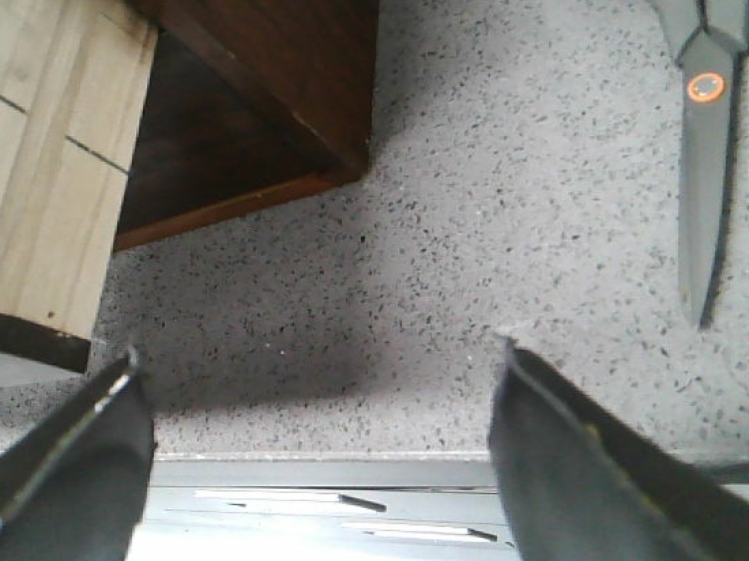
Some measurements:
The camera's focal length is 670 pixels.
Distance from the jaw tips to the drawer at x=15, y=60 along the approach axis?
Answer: 3.1 in
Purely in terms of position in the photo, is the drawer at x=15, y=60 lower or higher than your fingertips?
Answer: higher
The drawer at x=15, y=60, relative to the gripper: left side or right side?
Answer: left
